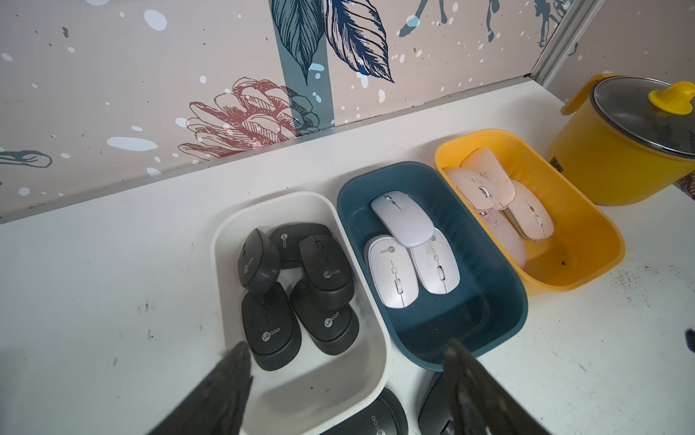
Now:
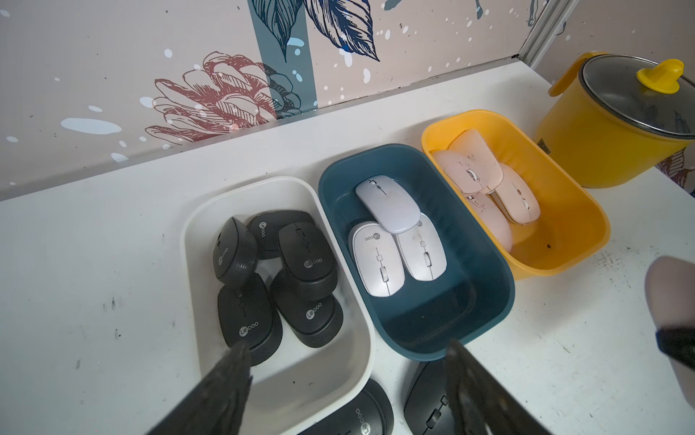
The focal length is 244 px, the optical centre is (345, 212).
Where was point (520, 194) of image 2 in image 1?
[533, 211]
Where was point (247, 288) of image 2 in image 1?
[269, 296]
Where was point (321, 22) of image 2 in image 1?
[341, 49]
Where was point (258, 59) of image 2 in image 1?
[282, 83]
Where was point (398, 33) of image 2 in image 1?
[412, 57]
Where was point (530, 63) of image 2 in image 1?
[542, 82]
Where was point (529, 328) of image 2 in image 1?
[544, 345]
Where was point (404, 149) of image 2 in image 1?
[418, 167]
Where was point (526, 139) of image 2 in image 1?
[538, 157]
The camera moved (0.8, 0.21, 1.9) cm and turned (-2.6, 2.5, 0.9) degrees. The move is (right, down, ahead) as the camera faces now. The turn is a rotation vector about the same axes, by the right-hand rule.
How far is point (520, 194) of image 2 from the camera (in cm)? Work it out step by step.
Same point in image 1: (533, 211)
Lens distortion: small
Corrected for the turn = (533, 211) rotated by (2.6, -2.5, -0.9) degrees = (517, 197)
Disparity in x = 517 - 520 = -3 px, too small to triangulate
Depth by eye: about 36.8 cm
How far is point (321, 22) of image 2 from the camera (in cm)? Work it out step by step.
Same point in image 1: (341, 49)
Lens distortion: small, but non-square pixels can throw off triangulation
Depth by eye: about 40.9 cm
